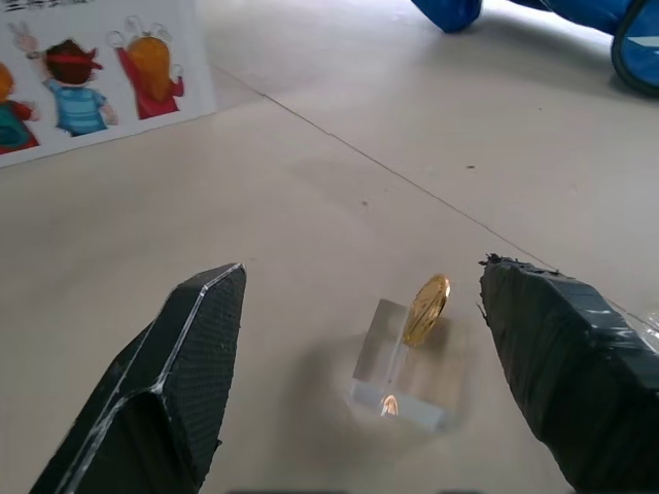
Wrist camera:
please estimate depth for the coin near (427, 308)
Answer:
12.8 cm
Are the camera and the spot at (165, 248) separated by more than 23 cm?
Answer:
No
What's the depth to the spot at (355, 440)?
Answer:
11.5 cm
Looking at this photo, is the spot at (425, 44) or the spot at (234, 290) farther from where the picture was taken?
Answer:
The spot at (425, 44)
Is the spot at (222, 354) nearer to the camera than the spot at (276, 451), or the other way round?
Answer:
The spot at (222, 354)
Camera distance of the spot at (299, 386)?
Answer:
12.5 cm
